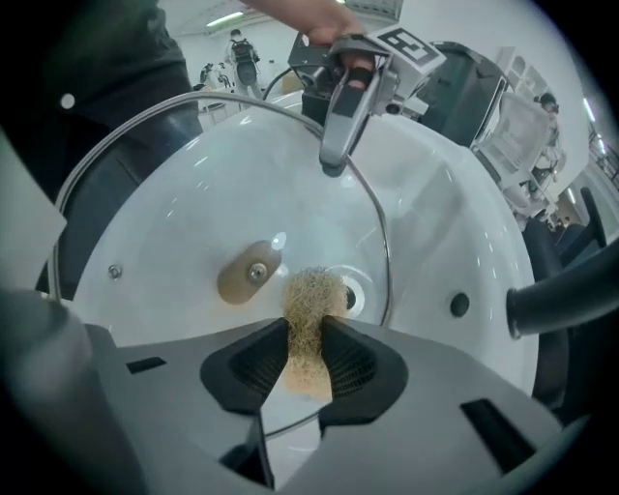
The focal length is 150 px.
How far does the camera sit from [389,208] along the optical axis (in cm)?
21.8

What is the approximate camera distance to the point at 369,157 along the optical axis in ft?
0.70

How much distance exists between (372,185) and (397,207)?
5.6cm

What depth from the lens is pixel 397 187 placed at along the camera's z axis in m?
0.22

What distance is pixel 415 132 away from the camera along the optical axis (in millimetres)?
188

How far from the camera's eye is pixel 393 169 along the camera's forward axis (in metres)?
0.21

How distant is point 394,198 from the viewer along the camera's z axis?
0.729 feet

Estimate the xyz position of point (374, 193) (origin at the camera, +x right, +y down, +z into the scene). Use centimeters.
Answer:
(11.3, -8.2, 22.6)

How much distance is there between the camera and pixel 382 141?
0.20m

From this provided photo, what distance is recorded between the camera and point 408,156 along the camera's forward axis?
0.19 meters

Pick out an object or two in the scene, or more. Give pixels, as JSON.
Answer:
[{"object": "knob plate", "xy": [250, 274]}, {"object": "drain", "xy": [352, 295]}, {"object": "glass", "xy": [165, 242]}]

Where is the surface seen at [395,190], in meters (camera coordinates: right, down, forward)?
(0.151, -0.090, 0.223)
